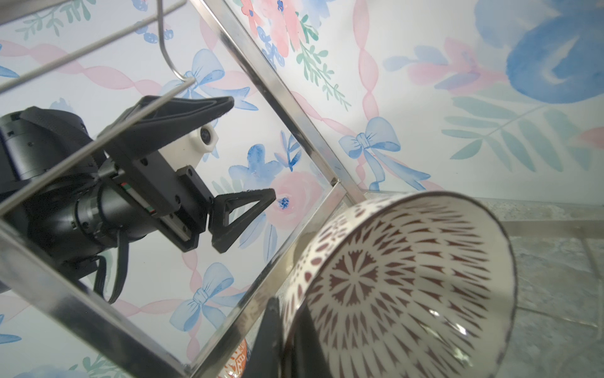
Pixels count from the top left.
Prompt: Estimate how far from the lens point (244, 17) is. Roughly is fine.
Response: approx. 398 millimetres

Prompt: Tell me how much more distant point (331, 66) is than point (51, 147). Roughly is fine.
Response: approx. 139 millimetres

Prompt: Could you estimate how far point (68, 253) is from the camera? Roughly is fine.
Response: approx. 189 millimetres

